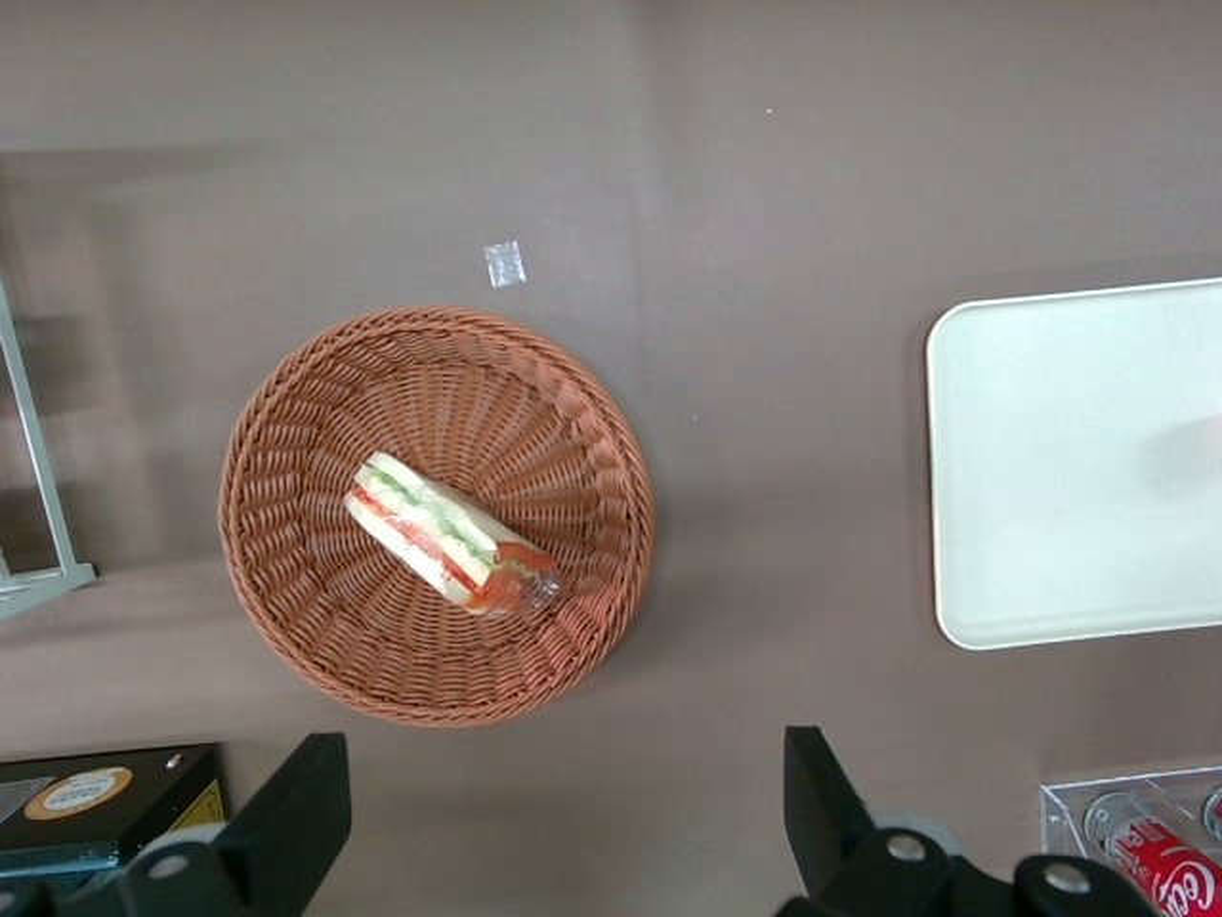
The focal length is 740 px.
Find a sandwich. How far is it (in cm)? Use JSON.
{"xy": [449, 537], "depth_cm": 45.9}
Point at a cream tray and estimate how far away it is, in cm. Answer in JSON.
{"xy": [1070, 461], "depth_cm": 55.6}
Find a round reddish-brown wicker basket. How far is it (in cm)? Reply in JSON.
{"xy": [442, 363], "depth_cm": 53.3}
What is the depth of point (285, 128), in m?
0.52
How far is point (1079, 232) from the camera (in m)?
0.54
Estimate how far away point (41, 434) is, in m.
0.55
